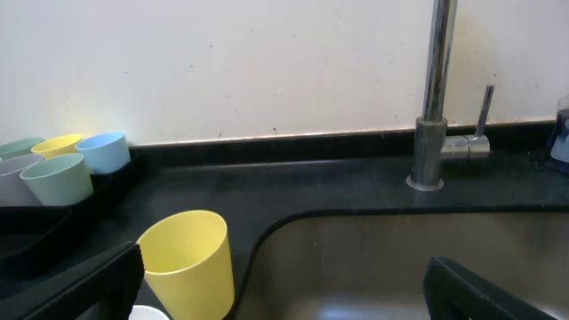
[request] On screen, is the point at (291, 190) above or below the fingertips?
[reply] above
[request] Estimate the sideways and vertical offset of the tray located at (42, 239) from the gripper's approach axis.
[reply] left by 278mm / down by 159mm
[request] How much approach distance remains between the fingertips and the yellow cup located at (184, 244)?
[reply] about 124mm
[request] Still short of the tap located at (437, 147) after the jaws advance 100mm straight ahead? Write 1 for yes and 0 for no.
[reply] 1
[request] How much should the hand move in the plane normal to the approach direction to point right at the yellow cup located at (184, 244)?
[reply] left by 93mm / down by 118mm
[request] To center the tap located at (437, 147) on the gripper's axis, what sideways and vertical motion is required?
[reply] right by 190mm / down by 82mm
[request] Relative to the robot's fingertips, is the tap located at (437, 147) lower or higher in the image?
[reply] higher
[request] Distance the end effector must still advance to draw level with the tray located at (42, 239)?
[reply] about 169mm
